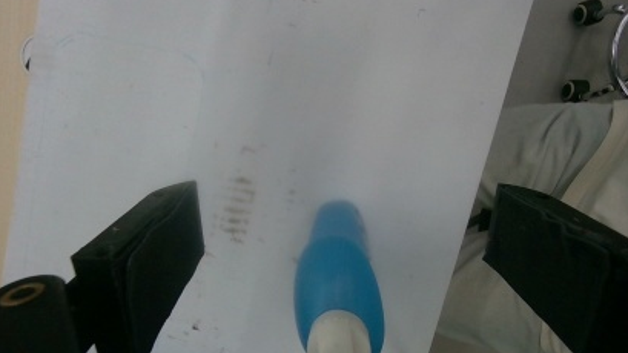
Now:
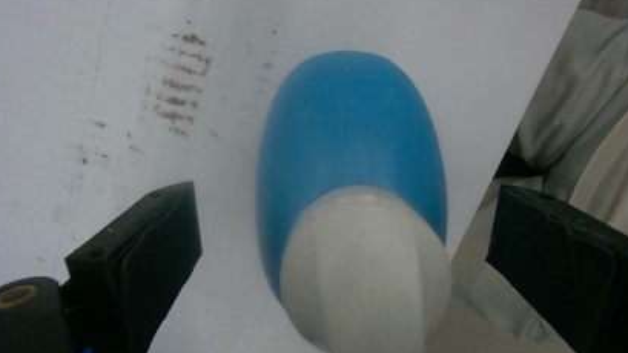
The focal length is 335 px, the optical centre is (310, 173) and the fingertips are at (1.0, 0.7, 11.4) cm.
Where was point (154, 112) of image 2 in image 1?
[220, 229]
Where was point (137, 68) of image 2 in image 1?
[208, 202]
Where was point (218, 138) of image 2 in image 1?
[264, 242]
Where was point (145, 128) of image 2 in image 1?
[215, 240]
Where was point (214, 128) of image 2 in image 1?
[260, 235]
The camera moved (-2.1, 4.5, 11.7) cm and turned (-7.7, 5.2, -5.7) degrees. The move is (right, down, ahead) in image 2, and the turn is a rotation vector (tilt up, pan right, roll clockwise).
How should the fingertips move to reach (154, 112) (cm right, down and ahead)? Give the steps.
In image 1: (220, 229)
Lens distortion: small
With the camera's turn undone = (220, 229) rotated by (7.7, -5.2, 5.7) degrees = (185, 174)
Parallax in y = 174 - 112 = 62 px
Pixels from centre = 174 - 173 = 1 px
Depth = (focal length * move down - pixels from centre * move ahead) / parallax = (335 * 4.5 - 1 * 11.7) / 62 = (1507.5 - 11.7) / 62 = 1495.8 / 62 = 24.1 cm
Right of the camera ≈ -11.4 cm
Down from the camera ≈ -4.5 cm
From the fingertips = (right, down, depth) - fingertips = (-11.4, -4.5, 24.1) - (1.0, 0.7, 11.4) = (-12.4, -5.2, 12.7) cm
Would closing now pinch that exact spot? no
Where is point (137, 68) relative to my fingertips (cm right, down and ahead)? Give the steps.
In image 1: (208, 202)
Lens distortion: small
With the camera's turn undone = (208, 202) rotated by (7.7, -5.2, 5.7) degrees = (174, 145)
Parallax in y = 145 - 68 = 77 px
Pixels from centre = 145 - 173 = -28 px
Depth = (focal length * move down - pixels from centre * move ahead) / parallax = (335 * 4.5 - (-28) * 11.7) / 77 = (1507.5 - (-327.6)) / 77 = 1835.1 / 77 = 23.8 cm
Right of the camera ≈ -12.4 cm
Down from the camera ≈ -7.6 cm
From the fingertips = (right, down, depth) - fingertips = (-12.4, -7.6, 23.8) - (1.0, 0.7, 11.4) = (-13.4, -8.3, 12.4) cm
Would closing now pinch that exact spot? no
